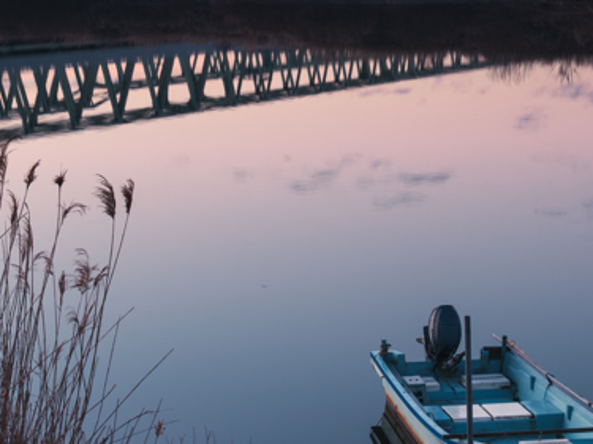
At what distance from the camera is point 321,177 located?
21.0 m

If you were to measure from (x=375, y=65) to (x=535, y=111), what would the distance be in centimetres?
875

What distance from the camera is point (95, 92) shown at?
2969cm

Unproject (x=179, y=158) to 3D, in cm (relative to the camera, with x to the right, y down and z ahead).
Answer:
(-201, -112, 2252)

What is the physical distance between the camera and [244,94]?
29.8 meters

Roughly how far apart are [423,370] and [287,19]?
126ft

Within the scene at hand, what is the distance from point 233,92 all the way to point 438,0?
1161 inches

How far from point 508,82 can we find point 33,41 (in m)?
15.7

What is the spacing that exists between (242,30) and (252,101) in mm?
15545

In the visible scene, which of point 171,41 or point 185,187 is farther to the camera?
point 171,41

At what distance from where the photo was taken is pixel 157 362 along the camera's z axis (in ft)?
36.5

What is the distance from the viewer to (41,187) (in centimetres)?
1838

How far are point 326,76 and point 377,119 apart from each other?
6.42 m

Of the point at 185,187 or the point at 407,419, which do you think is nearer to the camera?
the point at 407,419

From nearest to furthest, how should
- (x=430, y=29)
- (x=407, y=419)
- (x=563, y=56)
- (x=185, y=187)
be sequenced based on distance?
(x=407, y=419), (x=185, y=187), (x=563, y=56), (x=430, y=29)

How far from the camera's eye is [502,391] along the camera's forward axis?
421 inches

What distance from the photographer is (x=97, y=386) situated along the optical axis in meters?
11.2

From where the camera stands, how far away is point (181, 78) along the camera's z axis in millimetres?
32230

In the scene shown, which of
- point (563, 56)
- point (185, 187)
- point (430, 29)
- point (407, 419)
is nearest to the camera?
point (407, 419)

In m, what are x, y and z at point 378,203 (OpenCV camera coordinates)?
(1.22, -0.28, 18.83)

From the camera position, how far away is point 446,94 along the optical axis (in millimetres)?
29686

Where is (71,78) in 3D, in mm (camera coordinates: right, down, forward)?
(-5411, -3535, 31760)

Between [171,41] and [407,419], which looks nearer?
[407,419]
